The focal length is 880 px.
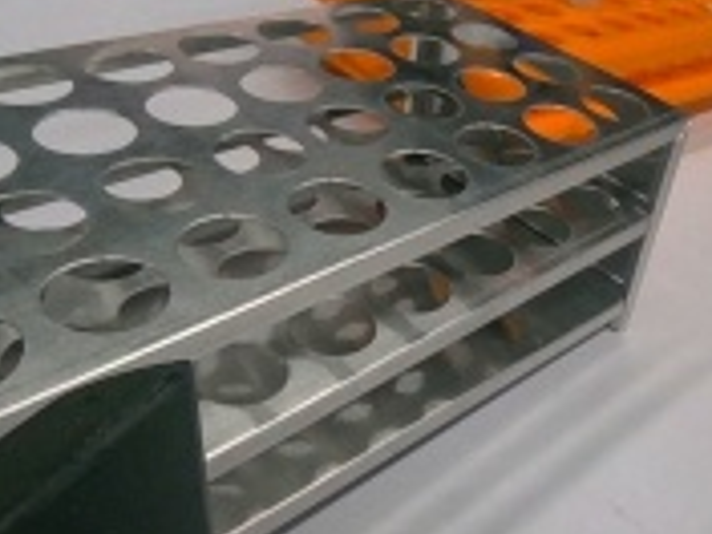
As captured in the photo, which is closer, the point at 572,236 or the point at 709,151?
the point at 572,236

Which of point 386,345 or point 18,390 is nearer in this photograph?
point 18,390

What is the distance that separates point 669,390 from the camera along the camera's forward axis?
247 mm

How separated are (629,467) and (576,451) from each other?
0.048 feet

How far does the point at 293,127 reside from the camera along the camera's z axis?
19.7 cm

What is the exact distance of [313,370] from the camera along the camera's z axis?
183mm

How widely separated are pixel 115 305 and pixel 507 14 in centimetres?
24.5

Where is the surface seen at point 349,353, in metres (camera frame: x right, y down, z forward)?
(0.000, 0.018, 0.187)

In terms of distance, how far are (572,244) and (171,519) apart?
154 mm

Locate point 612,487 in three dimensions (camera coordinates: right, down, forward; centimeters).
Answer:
(6.6, 5.7, 21.5)

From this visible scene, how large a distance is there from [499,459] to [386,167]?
0.08 meters

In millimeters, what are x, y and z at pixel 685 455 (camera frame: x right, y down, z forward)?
(90, 51, 226)

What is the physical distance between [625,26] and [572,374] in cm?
17.5

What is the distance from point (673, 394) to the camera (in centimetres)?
24.5

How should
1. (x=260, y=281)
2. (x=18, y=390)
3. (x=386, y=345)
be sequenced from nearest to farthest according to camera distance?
(x=18, y=390) → (x=260, y=281) → (x=386, y=345)

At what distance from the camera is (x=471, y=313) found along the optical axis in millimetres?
200

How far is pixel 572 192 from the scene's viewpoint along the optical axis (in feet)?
0.79

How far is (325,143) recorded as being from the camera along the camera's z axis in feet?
0.63

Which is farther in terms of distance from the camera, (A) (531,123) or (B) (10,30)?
(B) (10,30)

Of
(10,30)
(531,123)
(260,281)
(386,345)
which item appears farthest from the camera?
(10,30)

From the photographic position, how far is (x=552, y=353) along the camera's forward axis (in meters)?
0.25

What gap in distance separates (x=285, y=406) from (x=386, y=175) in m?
0.05

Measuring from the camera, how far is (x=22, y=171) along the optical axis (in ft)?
0.57
